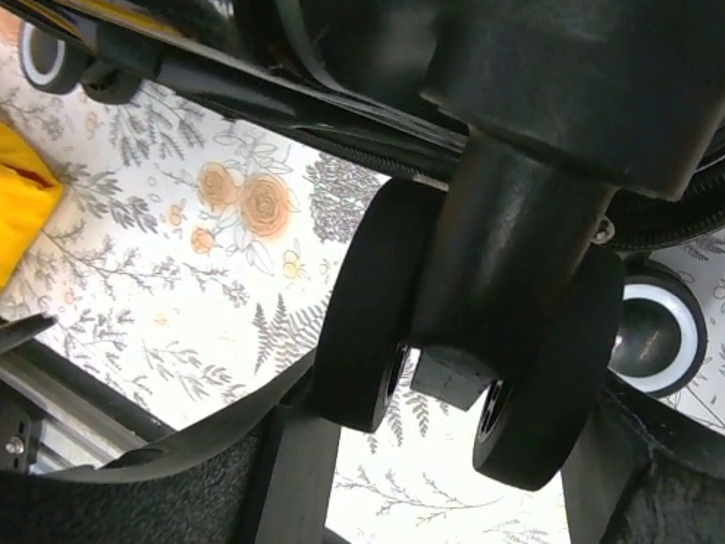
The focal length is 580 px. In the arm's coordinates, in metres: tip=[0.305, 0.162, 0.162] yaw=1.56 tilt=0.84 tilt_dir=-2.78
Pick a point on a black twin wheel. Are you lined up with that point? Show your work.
Black twin wheel: pixel (534, 362)
Spot straight below the gripper: (563, 279)
Offset right in the picture: about 0.034 m, ignoring height (the point only appears left of the landing spot because of the viewpoint)
Offset up in the picture: about 0.010 m, ignoring height (the point only appears below the landing spot because of the viewpoint)
Picture right, in the arm's axes = (cos(yaw), sin(yaw)) = (cos(1.56), sin(1.56)) = (0.011, 1.000)
Picture up, in the arm's axes = (-sin(yaw), cos(yaw)) = (-1.000, 0.011)
Move = offset right * picture right + offset up * picture up = 0.034 * (0.011, 1.000) + 0.010 * (-1.000, 0.011) = (-0.010, 0.034) m
New position = tip + move = (0.305, 0.162) + (-0.010, 0.034) = (0.295, 0.196) m
Length of the move = sqrt((-0.010)^2 + 0.034^2) = 0.035 m
Lined up (within 0.02 m)? 0.035 >= 0.02, so no
